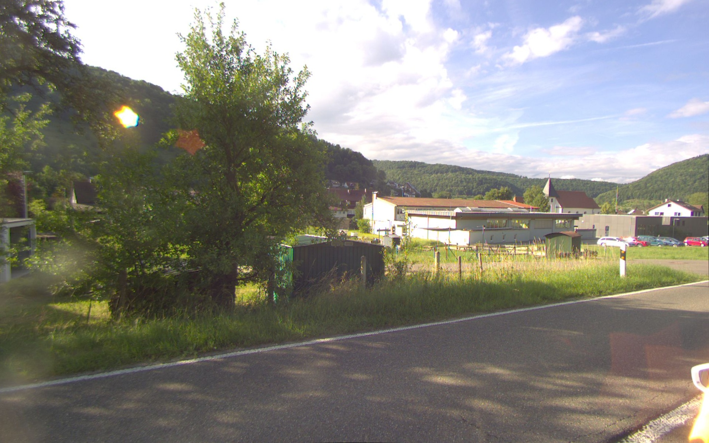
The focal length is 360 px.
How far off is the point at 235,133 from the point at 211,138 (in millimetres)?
788

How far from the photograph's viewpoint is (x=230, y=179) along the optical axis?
645 cm

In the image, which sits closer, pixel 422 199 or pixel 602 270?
pixel 602 270

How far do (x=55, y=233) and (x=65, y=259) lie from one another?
44 cm

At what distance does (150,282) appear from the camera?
628cm

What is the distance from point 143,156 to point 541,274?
967cm

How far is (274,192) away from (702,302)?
8799mm

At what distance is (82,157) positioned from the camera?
568cm

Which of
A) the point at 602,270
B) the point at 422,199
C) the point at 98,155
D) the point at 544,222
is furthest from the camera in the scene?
the point at 422,199

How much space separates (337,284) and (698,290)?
8551 mm

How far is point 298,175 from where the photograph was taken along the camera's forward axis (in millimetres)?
6406

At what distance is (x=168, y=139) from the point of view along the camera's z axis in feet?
21.9

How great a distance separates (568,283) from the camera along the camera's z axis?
27.7 ft

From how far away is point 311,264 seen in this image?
870 centimetres

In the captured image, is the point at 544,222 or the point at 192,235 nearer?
the point at 192,235

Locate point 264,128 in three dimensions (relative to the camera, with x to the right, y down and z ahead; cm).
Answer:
(-157, -156, 617)

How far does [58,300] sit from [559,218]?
76.4 m

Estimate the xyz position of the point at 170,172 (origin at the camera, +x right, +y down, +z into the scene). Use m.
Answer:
(-3.17, -0.83, 6.16)

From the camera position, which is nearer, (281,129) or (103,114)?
(281,129)

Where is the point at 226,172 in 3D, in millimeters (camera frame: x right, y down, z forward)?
(-2460, -939, 6828)

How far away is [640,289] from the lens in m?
8.56

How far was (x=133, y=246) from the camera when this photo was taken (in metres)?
6.10

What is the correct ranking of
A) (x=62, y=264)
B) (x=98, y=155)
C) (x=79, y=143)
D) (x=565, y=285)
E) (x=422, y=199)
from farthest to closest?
(x=422, y=199) → (x=565, y=285) → (x=98, y=155) → (x=62, y=264) → (x=79, y=143)
